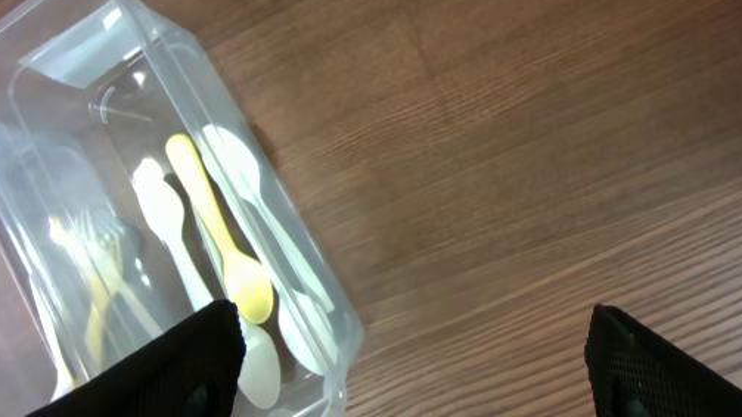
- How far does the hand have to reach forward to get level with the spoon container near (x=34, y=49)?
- For the fingertips to be even with the spoon container near (x=34, y=49), the arm must advance 252mm.
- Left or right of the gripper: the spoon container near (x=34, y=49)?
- With the gripper as reference, the spoon container near (x=34, y=49) sits to the left.
